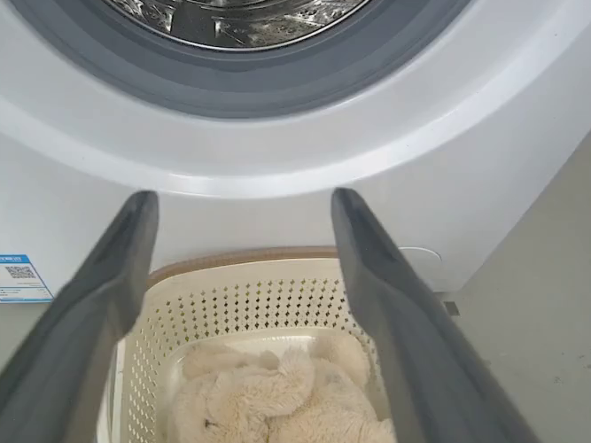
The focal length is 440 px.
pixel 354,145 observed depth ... 15 in
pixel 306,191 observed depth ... 16 in
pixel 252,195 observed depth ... 16 in
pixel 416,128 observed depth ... 15 in
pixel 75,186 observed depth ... 15 in
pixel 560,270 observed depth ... 27 in
